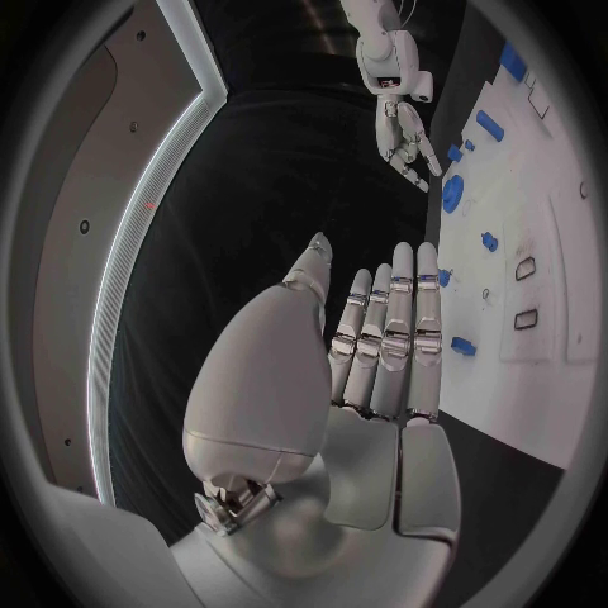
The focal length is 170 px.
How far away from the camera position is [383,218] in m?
0.682

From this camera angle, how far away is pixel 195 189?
2.701ft

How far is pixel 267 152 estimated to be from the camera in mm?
786

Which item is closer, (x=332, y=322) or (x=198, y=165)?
(x=332, y=322)

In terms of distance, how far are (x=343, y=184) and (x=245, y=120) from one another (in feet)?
2.601

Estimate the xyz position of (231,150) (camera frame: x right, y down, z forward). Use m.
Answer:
(-0.457, -0.746, 0.828)

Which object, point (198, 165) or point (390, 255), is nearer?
point (390, 255)

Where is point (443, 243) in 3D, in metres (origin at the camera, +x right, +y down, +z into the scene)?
(0.246, -0.086, 0.244)

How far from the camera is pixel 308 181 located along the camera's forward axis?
736 mm

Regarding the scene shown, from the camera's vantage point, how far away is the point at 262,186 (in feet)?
2.491

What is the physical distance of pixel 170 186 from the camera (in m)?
0.873

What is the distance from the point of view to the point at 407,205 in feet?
2.216

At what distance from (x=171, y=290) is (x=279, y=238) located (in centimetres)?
60.9

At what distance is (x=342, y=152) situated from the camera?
73.5 centimetres

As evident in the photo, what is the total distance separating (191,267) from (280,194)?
0.522 meters

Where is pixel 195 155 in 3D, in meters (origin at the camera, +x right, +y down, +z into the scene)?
(-0.769, -0.826, 0.877)

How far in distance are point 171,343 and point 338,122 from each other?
1.300m

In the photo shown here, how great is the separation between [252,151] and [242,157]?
0.064 m

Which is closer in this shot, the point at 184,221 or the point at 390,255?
the point at 390,255

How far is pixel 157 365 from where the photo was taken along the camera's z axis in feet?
2.233

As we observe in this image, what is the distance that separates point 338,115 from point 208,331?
1.156 meters
